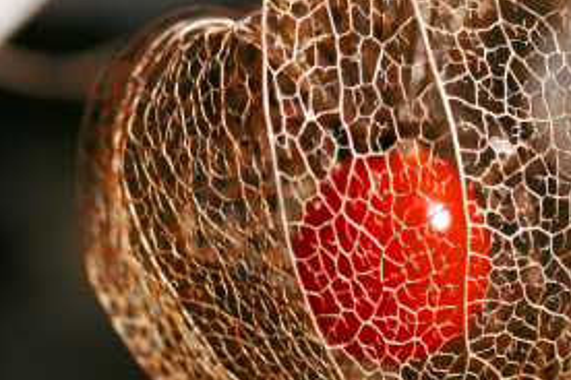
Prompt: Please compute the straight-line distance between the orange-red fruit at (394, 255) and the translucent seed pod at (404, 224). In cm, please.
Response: ~0.2 cm

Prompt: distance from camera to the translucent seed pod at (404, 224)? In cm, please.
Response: ~8.9 cm

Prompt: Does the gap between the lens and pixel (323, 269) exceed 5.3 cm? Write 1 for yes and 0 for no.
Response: 1

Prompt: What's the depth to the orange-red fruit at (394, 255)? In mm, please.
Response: ~89 mm

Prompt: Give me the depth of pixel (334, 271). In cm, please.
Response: ~9.1 cm

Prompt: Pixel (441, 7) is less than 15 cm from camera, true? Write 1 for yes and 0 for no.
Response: 1

